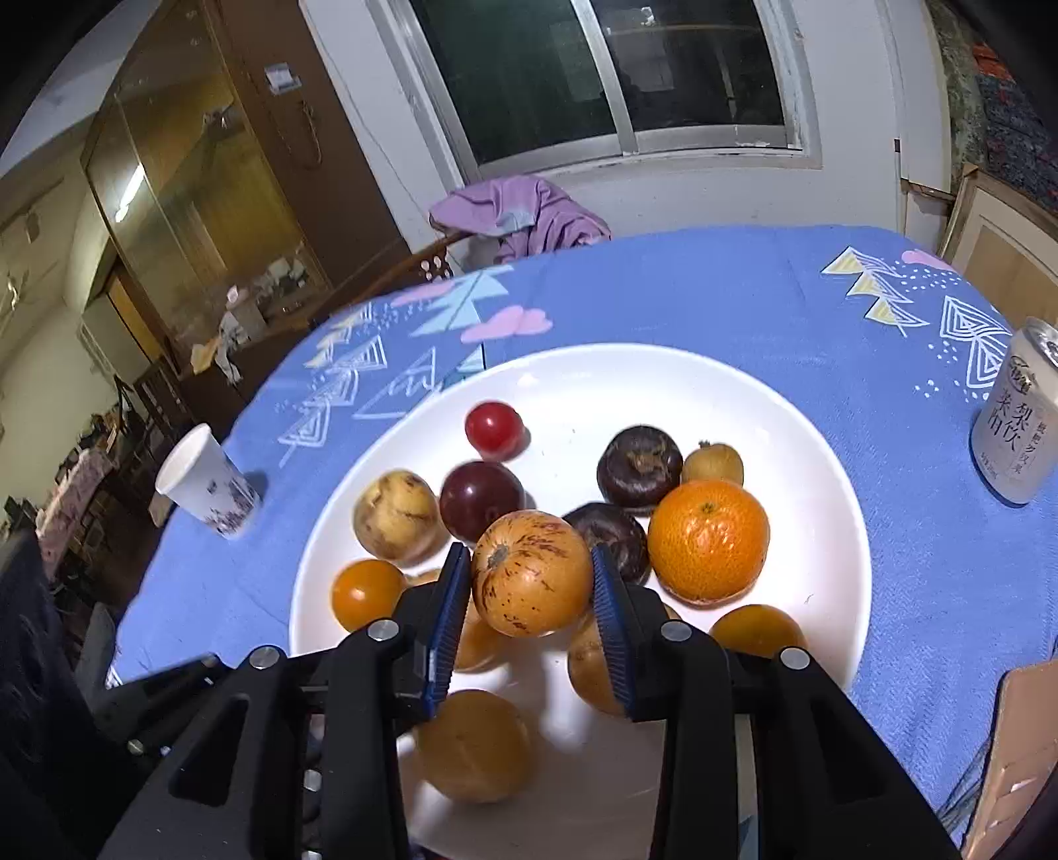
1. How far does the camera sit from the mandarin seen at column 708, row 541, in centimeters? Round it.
Looks like 13 centimeters.
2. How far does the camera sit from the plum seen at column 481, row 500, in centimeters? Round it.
Looks like 17 centimeters.
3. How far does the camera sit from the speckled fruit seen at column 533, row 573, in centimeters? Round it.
Looks like 10 centimeters.
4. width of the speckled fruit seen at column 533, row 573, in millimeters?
About 32 millimeters.
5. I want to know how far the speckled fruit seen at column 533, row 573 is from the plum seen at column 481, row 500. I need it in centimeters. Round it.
My estimate is 8 centimeters.
